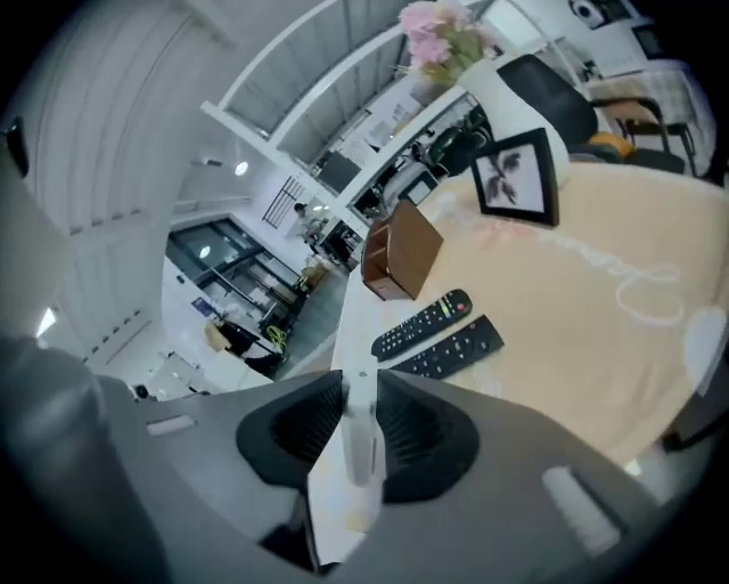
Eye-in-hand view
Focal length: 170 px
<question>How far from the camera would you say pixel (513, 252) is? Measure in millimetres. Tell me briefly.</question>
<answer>Around 176 mm.</answer>
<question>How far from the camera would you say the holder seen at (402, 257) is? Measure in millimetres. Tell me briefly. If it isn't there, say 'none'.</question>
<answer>Roughly 282 mm.</answer>
